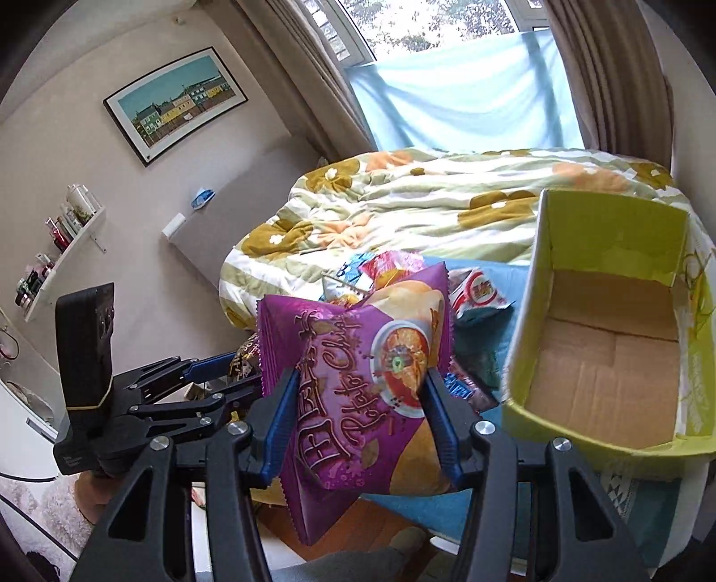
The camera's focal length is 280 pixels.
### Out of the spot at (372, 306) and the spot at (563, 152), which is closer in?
Looks like the spot at (372, 306).

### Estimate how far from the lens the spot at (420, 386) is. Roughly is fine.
I'd estimate 0.10 meters.

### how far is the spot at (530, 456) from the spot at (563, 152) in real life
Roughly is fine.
approx 1.31 meters

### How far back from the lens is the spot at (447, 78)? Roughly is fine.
Depth: 1.05 meters.

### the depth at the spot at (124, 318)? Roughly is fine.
Maybe 0.95 meters.

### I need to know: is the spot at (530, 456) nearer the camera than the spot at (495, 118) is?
yep

